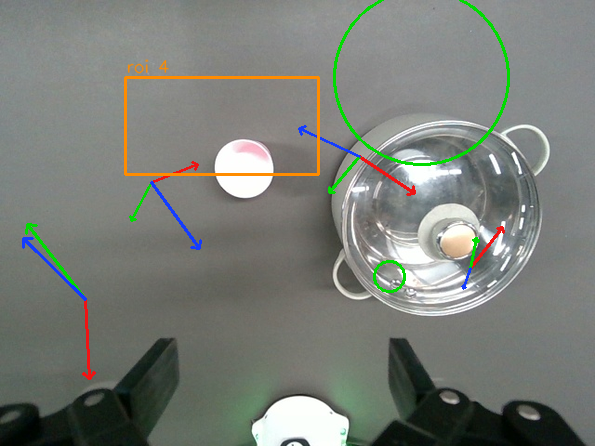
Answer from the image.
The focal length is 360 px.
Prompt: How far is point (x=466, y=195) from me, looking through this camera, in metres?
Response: It's 0.512 m away.

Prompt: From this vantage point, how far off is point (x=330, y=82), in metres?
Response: About 0.511 m from the camera.

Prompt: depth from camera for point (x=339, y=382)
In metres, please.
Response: It's 0.677 m away.

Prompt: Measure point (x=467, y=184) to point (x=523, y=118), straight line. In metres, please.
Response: About 0.138 m, straight-line.

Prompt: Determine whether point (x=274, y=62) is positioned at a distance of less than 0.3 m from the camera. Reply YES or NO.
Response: NO

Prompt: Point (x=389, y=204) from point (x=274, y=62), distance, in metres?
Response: About 0.259 m apart.

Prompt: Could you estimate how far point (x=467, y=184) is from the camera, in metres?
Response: That's 0.505 m.

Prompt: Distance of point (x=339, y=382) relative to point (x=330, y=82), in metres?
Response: Somewhere around 0.529 m.

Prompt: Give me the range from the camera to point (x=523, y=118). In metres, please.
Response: Roughly 0.525 m from the viewpoint.

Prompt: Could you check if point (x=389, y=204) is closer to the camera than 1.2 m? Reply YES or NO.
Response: YES

